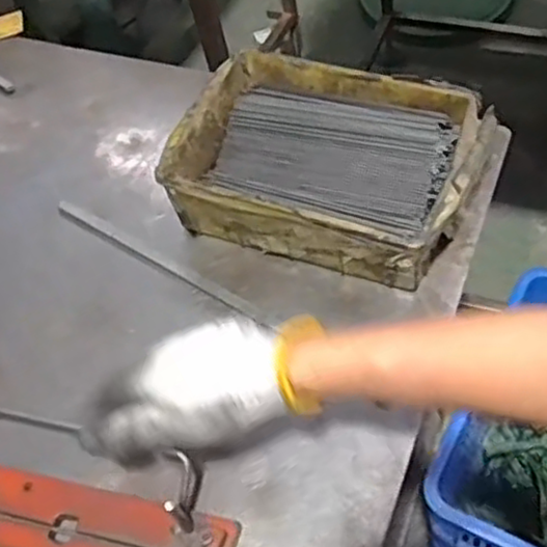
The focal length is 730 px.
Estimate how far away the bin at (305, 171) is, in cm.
65.6
